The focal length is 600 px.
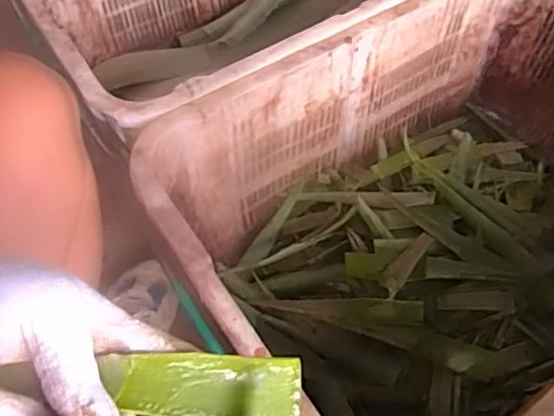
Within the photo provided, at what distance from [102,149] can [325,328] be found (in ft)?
1.19

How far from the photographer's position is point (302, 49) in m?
0.73

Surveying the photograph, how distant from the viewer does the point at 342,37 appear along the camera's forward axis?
0.74 m

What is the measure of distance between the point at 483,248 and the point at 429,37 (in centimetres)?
31.2

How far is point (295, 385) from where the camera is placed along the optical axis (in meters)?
0.34

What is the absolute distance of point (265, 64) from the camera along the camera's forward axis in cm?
71.9

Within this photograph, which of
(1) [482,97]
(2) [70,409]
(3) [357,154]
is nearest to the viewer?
(2) [70,409]

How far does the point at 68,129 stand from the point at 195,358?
277 millimetres

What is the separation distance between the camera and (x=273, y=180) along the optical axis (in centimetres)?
88.1

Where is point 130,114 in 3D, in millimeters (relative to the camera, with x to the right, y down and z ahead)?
(-161, -105, 677)

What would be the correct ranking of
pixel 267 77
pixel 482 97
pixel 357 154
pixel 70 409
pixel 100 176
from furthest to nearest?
1. pixel 482 97
2. pixel 357 154
3. pixel 100 176
4. pixel 267 77
5. pixel 70 409

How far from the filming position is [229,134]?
28.57 inches

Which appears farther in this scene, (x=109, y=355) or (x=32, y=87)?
(x=32, y=87)

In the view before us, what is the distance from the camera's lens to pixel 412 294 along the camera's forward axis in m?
0.74

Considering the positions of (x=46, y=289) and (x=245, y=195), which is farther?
(x=245, y=195)

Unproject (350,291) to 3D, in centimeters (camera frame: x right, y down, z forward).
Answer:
(9.4, 10.4, 75.8)

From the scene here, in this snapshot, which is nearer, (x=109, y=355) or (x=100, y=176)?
(x=109, y=355)

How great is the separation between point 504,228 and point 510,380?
19.8cm

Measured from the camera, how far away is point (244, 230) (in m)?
0.90

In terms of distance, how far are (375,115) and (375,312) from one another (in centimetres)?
32.9

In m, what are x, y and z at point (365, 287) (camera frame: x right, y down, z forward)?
(0.113, 0.098, 0.755)

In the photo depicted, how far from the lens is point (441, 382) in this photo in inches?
27.56
